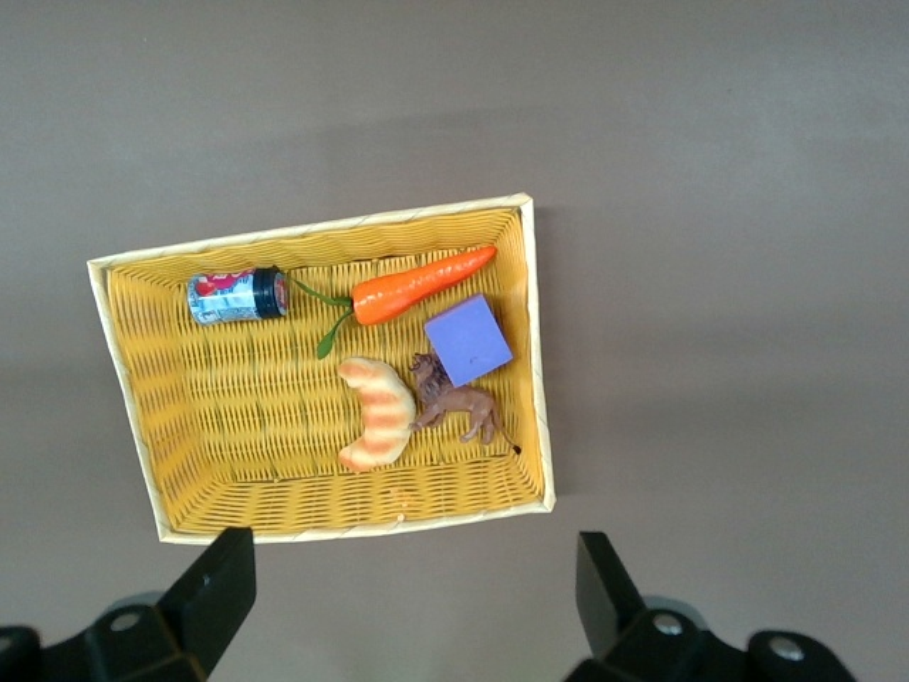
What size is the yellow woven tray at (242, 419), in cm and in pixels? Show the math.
Actual size ≈ 38.1 cm
Opposite edges: (128, 410), (538, 352)
Apparent size = √((538 − 128)² + (410 − 352)²) = 414 px
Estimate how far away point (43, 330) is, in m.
0.555
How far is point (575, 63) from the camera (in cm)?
49.8
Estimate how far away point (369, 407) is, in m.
0.526
